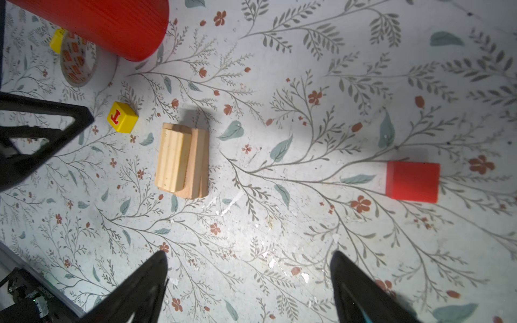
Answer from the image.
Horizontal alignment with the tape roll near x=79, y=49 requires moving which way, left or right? left
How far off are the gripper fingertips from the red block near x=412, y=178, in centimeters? 14.7 centimeters
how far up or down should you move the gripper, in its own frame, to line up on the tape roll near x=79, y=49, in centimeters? up 10.2 centimeters
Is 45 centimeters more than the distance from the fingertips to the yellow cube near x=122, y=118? yes
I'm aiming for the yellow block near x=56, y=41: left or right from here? left
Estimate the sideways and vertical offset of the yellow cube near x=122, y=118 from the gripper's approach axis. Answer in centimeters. left 16.8 centimeters, then up 2.1 centimeters
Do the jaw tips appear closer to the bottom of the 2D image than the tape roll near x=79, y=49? yes
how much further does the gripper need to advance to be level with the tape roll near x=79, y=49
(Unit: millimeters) 275 millimeters
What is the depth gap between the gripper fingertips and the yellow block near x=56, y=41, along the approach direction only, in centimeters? 26.8 centimeters
